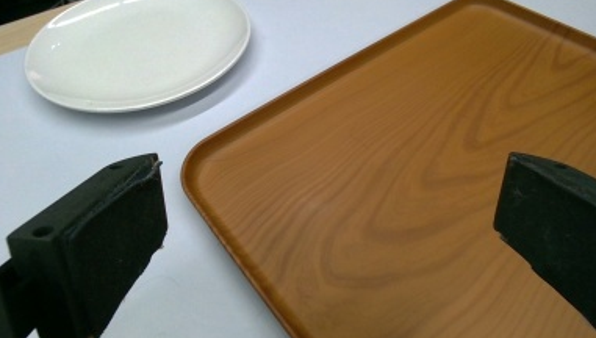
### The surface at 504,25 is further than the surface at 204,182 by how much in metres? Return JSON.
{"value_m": 0.106}

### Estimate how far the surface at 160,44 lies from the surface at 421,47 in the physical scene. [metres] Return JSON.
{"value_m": 0.251}

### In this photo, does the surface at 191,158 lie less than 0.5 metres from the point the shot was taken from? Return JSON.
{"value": true}

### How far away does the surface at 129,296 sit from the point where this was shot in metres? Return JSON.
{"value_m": 0.195}

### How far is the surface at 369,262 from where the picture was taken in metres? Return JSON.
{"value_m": 0.200}

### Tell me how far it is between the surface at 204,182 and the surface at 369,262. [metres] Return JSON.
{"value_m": 0.122}

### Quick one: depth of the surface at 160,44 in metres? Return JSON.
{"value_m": 0.328}

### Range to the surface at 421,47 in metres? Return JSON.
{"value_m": 0.320}

